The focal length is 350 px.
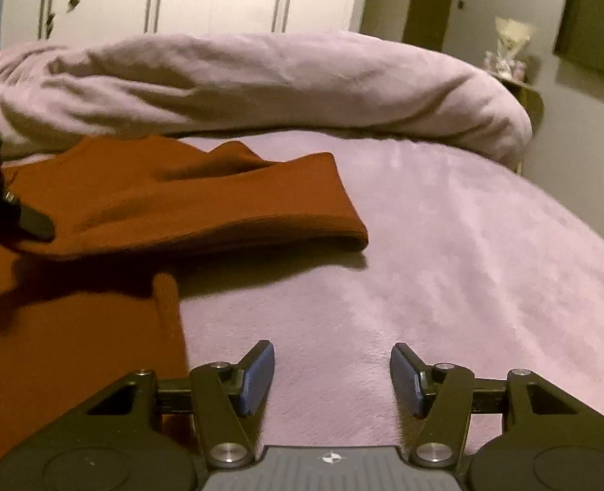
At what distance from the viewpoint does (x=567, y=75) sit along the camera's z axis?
4.490 ft

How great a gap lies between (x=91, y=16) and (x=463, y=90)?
7.406ft

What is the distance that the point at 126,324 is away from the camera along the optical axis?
5.57 inches

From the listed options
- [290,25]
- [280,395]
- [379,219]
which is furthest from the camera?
[290,25]

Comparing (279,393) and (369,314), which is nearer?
(279,393)

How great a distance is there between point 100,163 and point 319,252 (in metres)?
0.279

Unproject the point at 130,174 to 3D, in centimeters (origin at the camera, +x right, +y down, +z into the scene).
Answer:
(-16.5, -6.9, 30.1)

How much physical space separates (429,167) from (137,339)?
0.396 metres

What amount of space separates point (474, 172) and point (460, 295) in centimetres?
30.6

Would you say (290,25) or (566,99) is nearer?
(566,99)

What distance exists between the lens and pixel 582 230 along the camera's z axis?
31.7 centimetres

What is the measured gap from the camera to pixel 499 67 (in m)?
1.584

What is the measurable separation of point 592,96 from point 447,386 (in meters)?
2.044

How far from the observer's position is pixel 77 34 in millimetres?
1564

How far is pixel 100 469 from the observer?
4.4 cm

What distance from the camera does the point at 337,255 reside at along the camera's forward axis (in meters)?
0.223

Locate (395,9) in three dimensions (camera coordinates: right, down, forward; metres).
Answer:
(0.979, -2.689, 3.165)

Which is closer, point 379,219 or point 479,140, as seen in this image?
point 379,219

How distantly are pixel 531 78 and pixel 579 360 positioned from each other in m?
2.292

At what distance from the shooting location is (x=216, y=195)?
0.226 meters

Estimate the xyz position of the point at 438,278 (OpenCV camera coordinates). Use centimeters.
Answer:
(8.7, 2.0, 21.0)

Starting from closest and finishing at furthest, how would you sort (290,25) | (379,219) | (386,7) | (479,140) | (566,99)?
(379,219) < (479,140) < (566,99) < (290,25) < (386,7)

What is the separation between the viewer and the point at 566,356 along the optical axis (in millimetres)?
147
